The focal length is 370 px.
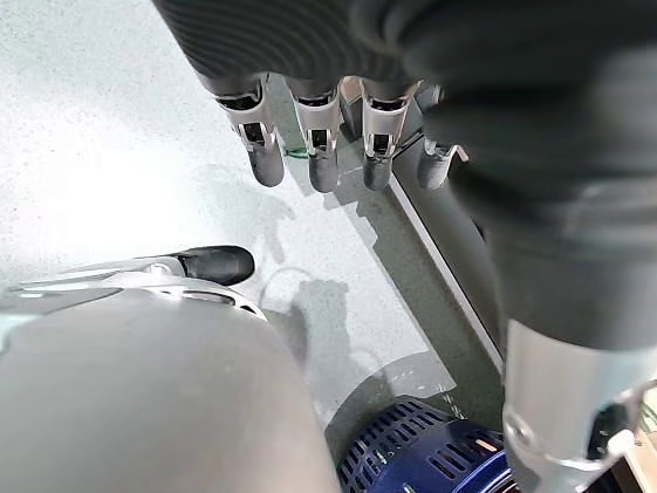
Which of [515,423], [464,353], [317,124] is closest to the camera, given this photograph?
[515,423]

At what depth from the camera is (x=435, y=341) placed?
2.367ft

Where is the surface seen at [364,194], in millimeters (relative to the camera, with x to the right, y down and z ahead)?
(69, -98, 705)

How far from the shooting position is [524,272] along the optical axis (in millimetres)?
61

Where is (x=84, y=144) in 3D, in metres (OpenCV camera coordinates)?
(-0.375, -0.156, 0.600)

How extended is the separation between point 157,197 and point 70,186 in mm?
119

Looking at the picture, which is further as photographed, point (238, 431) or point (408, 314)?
point (408, 314)

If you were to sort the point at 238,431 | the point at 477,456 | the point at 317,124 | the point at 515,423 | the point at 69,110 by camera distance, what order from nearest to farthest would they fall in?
the point at 515,423 < the point at 238,431 < the point at 317,124 < the point at 477,456 < the point at 69,110

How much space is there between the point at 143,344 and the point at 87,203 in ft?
1.724

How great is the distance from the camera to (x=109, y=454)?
99 millimetres

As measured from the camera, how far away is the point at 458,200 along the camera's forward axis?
7.0 centimetres

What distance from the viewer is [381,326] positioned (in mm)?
694

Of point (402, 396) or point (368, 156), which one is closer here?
point (368, 156)

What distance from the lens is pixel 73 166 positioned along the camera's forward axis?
594mm

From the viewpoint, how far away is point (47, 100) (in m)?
0.594

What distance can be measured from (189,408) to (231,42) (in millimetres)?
115

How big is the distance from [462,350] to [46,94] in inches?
33.34

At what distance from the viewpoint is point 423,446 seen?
474 mm

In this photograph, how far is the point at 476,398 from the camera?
73.8 cm

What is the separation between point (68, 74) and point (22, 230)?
0.248m

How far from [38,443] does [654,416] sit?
0.572 meters

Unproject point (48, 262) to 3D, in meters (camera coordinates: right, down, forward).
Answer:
(-0.417, 0.026, 0.576)

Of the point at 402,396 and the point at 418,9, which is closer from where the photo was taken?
the point at 418,9
